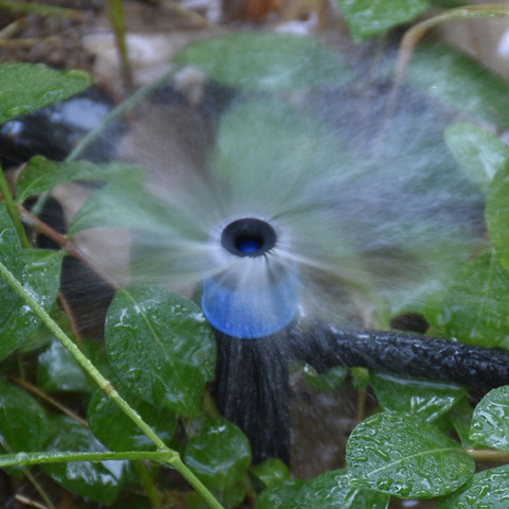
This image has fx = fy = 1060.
1. At what distance from the camera does the black plastic part at pixel column 256, row 391 appear? Roughly is fine.
0.29 m.
2. the depth at the blue plastic part at pixel column 250, row 306? Roughly is fine.
0.28 m.
3. Tell me the distance from the camera to the blue sprinkler nozzle. Roughly is fine.
0.28 m.
4. Camera distance of the spot at column 228, row 401? Roughly is fine.
0.29 m.
5. The wet leaf at pixel column 266, row 60 is how far from the camera? Roughly is fine.
0.34 m.
